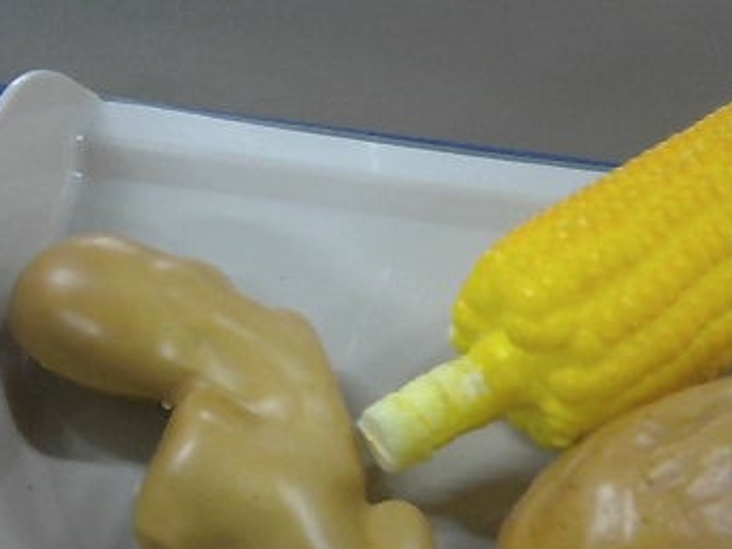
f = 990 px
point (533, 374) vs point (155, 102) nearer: Point (533, 374).
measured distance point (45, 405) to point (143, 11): 13.5 centimetres.
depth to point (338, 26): 29.9 centimetres.
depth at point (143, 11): 30.1 centimetres.
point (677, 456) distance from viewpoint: 16.4 centimetres.
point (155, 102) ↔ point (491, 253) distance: 12.6 centimetres.
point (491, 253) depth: 19.7 centimetres.
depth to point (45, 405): 22.3 centimetres.
